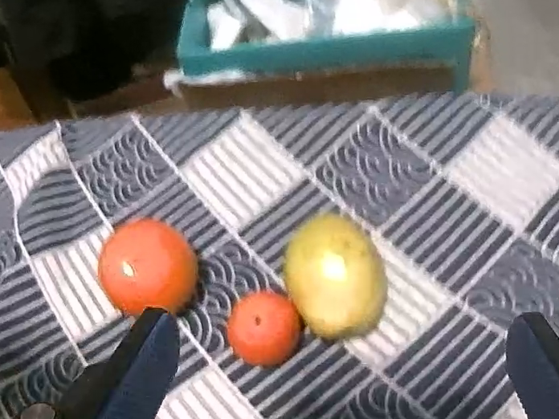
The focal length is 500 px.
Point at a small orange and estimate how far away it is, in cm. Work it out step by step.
Location: (265, 327)
Edge pixels: (264, 291), (264, 366)
Size in pixels = 366 − 291 = 75 px
Physical size ≈ 4.5 cm
Distance from the camera = focal length × physical size ÷ size in pixels = 500 × 4.5 ÷ 75 = 30.0 cm
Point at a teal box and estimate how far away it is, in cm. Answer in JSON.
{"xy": [448, 44], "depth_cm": 54.5}
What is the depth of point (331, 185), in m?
0.38
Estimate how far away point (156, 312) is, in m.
0.11
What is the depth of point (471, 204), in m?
0.36
